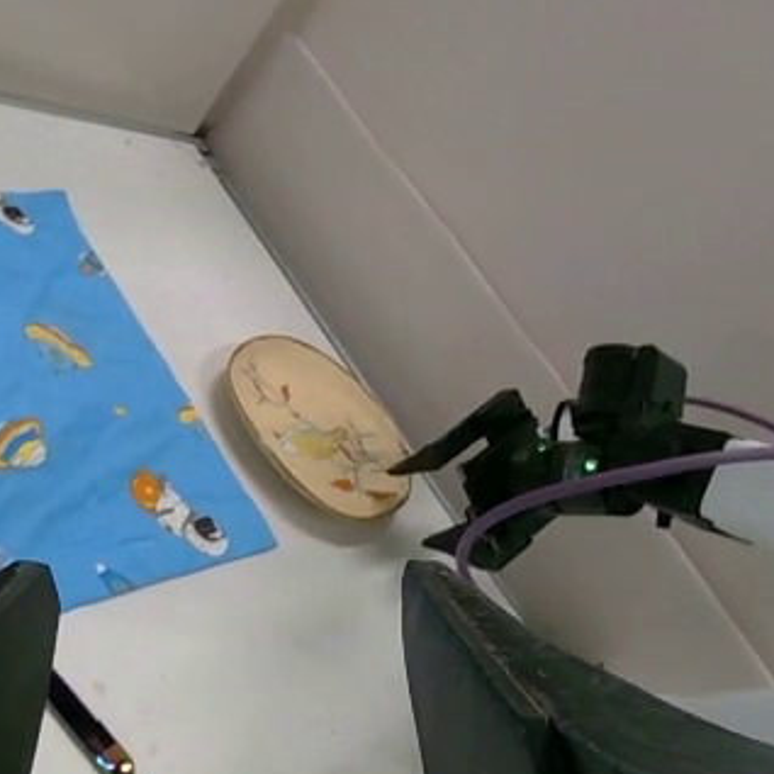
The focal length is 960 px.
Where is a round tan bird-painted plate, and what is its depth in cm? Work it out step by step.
Position in the image: (310, 412)
Opposite edges: (246, 343), (393, 509)
Apparent span = √((393 - 246)² + (509 - 343)²) = 222 px
Real span ≈ 19.5 cm
Distance = focal length × real span / apparent span = 960 × 19.5 / 222 = 84.3 cm
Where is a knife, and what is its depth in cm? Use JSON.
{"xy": [110, 758], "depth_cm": 52.4}
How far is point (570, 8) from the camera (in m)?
0.849
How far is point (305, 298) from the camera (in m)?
1.018
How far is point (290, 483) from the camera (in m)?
0.764
